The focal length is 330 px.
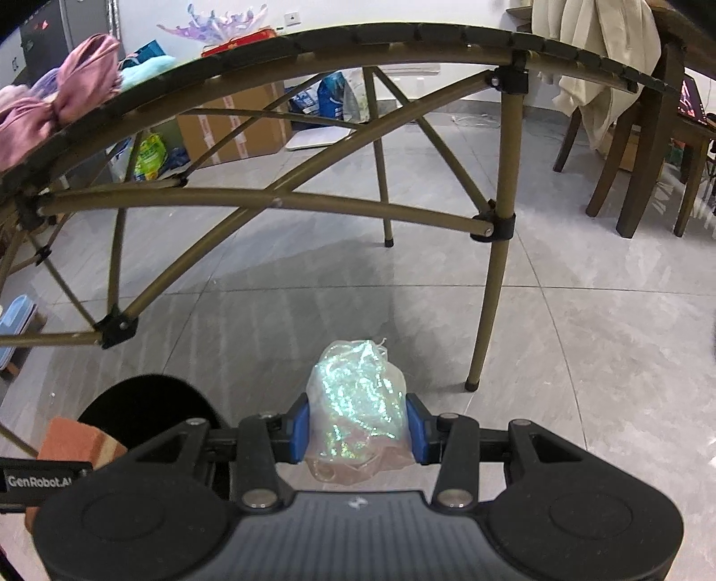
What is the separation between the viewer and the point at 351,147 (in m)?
0.223

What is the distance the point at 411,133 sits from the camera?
4.667 feet

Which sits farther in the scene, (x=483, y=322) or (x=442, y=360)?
(x=442, y=360)

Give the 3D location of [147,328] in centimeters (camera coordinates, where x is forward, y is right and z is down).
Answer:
(72.2, -53.6, 1.3)

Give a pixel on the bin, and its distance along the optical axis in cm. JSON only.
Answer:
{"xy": [143, 402], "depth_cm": 28.7}

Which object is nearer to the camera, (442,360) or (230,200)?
(230,200)

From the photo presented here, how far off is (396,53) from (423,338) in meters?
0.508

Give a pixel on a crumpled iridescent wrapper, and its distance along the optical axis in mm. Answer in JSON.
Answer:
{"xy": [358, 402], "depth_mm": 121}

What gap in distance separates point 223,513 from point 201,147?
1.841 metres

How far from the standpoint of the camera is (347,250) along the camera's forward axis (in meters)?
0.818

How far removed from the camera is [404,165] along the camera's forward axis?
1151mm

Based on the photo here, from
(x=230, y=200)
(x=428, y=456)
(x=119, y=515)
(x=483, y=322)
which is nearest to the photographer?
(x=119, y=515)

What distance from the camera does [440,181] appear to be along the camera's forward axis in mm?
1032

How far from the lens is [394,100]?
1.667 metres

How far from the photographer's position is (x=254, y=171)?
130.8cm

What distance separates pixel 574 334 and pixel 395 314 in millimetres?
375

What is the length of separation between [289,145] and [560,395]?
1.540 meters

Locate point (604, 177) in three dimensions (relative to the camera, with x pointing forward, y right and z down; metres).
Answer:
(0.742, 0.749, -0.448)

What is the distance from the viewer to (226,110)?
1.524 feet
